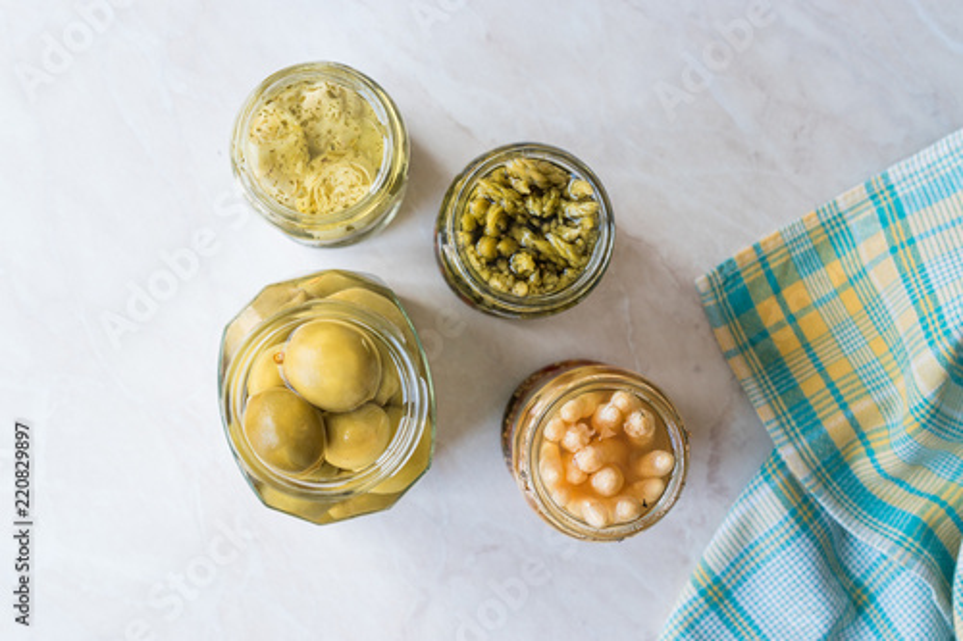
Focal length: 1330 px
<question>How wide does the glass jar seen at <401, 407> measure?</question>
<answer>approx. 91 millimeters</answer>
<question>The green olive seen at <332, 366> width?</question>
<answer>approx. 30 millimeters</answer>
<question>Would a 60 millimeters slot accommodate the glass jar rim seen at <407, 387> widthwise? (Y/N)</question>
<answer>N</answer>
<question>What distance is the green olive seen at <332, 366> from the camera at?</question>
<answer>approx. 469 millimeters</answer>
